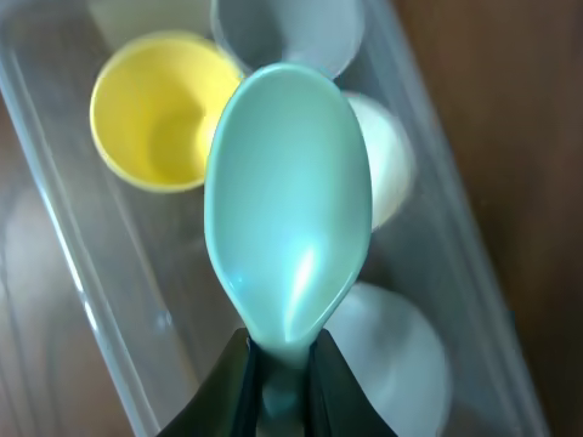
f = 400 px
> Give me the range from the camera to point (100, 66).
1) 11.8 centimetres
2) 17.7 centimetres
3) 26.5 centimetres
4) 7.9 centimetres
3) 26.5 centimetres
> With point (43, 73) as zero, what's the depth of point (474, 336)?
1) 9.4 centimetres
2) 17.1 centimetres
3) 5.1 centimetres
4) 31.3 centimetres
3) 5.1 centimetres
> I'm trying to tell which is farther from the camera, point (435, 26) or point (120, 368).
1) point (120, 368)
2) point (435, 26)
2) point (435, 26)
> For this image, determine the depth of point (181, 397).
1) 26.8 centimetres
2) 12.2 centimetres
1) 26.8 centimetres
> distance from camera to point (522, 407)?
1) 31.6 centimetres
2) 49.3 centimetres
1) 31.6 centimetres
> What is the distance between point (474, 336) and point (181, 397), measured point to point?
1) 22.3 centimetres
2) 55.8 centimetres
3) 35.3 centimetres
1) 22.3 centimetres
